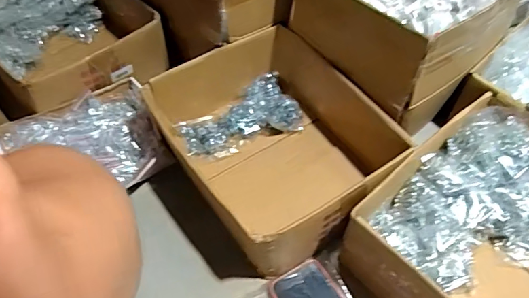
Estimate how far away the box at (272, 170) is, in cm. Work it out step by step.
Endpoints: (172, 68), (310, 258)
Actual size: about 34.9 cm
Size in the image = sqrt((310 - 172)^2 + (258 - 68)^2) = 235 px
Focal length: about 450 px
Distance from the camera = focal length * actual size / size in the image = 450 * 34.9 / 235 = 66.8 cm
